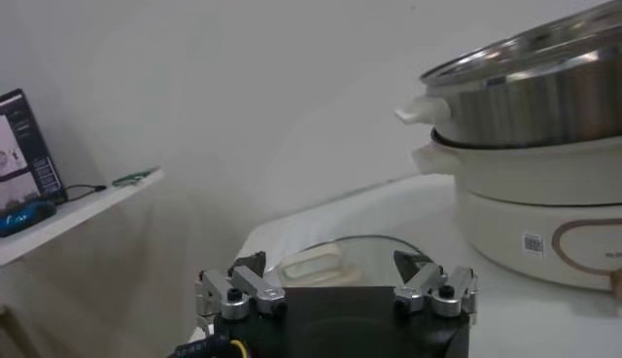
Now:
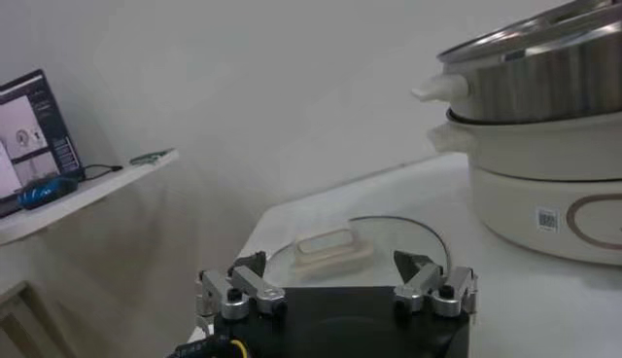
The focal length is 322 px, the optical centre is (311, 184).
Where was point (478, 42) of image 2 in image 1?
[459, 62]
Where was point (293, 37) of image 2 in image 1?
[278, 55]
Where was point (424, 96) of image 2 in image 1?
[408, 119]
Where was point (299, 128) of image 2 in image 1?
[287, 145]
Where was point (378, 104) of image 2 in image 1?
[365, 120]
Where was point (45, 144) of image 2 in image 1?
[24, 165]
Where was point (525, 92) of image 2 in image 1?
[507, 118]
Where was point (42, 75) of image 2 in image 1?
[21, 94]
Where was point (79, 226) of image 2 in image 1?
[61, 247]
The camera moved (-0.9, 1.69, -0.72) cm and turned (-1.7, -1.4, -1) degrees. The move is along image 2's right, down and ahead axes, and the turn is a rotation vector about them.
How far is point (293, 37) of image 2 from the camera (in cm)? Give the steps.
In image 1: (278, 55)
Lens distortion: small
With the camera's turn undone = (278, 55) rotated by (1.7, 1.4, 1) degrees = (288, 44)
Shift in y = 44 − 37 = 7 px, too small to triangulate
Depth by eye ≈ 66.8 cm
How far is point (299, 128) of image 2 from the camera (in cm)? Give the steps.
In image 1: (287, 145)
Lens distortion: small
With the camera's turn undone = (287, 145) rotated by (1.7, 1.4, 1) degrees = (296, 135)
Shift in y = 135 − 128 = 7 px, too small to triangulate
Depth by eye ≈ 73.3 cm
